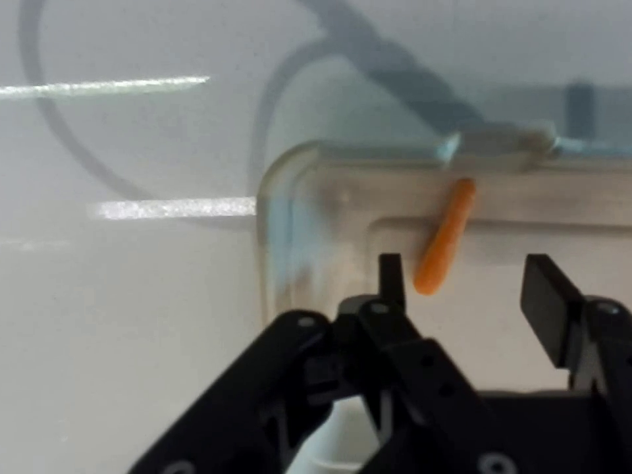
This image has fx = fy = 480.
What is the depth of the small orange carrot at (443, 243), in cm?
17.8
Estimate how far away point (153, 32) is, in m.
0.157
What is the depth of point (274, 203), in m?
0.150
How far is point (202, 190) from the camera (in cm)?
18.0
